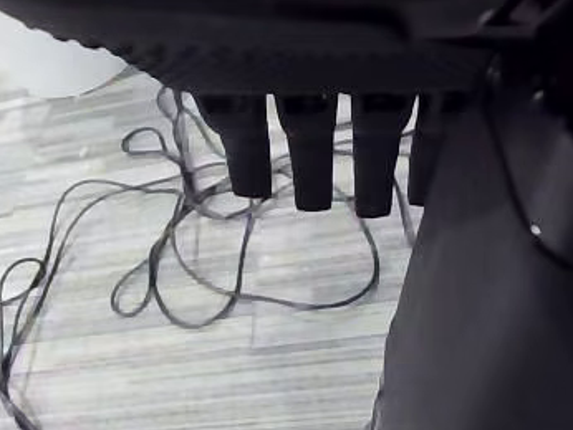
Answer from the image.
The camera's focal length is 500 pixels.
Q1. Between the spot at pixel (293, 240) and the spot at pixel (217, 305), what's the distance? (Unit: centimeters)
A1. Roughly 14.5 centimeters in a straight line.

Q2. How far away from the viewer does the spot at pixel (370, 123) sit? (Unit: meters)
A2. Estimated at 0.097 meters.

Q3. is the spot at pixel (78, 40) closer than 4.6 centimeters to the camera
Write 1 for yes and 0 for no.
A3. 0

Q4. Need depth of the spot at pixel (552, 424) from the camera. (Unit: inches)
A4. I'd say 2.3 inches.

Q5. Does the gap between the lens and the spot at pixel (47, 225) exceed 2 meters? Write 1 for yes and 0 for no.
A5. 0

